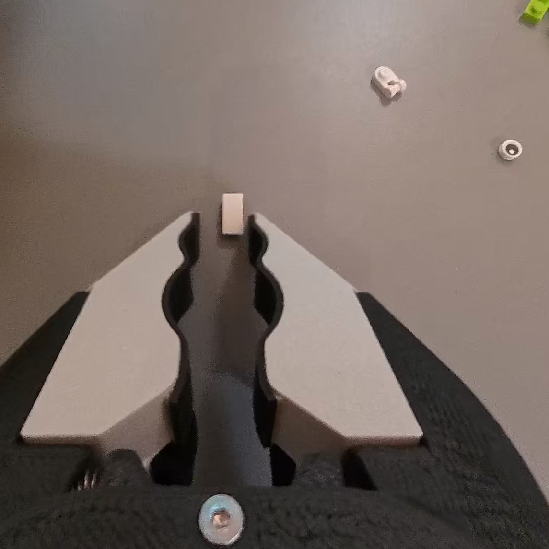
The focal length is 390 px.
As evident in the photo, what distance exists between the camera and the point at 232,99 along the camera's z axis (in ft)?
0.536

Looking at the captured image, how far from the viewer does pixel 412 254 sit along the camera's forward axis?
162 millimetres

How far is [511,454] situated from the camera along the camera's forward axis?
0.225 ft

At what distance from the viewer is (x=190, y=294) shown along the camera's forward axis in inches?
4.28

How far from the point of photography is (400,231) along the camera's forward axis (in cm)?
16.2

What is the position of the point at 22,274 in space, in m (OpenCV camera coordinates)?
(-0.100, -0.001, 0.140)

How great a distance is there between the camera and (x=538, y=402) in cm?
15.7

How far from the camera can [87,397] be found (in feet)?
0.222

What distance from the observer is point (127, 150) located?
154mm

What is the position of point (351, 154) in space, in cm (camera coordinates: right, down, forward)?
(3.1, -5.2, 16.6)

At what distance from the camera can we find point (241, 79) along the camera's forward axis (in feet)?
0.543

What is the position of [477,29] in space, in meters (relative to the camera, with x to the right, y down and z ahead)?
(0.091, -0.114, 0.184)
